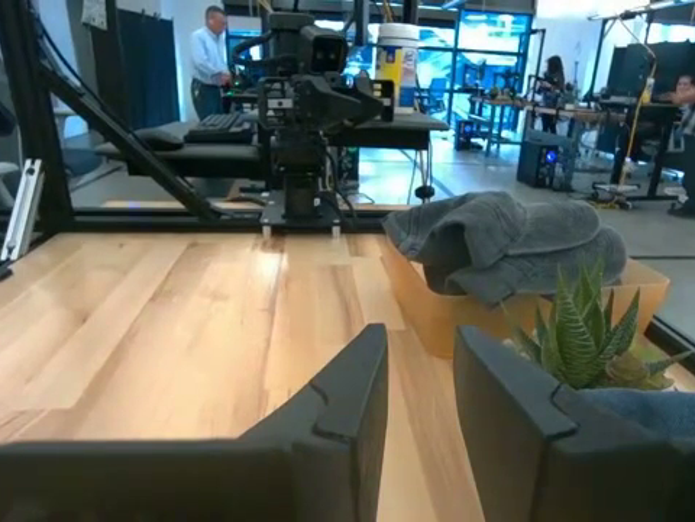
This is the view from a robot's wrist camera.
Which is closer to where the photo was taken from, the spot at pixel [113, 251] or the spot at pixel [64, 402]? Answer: The spot at pixel [64, 402].
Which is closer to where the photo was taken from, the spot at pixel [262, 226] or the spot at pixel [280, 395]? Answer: The spot at pixel [280, 395].
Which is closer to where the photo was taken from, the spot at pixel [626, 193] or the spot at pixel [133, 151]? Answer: The spot at pixel [133, 151].
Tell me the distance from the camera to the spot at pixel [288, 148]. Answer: Roughly 70.6 cm.
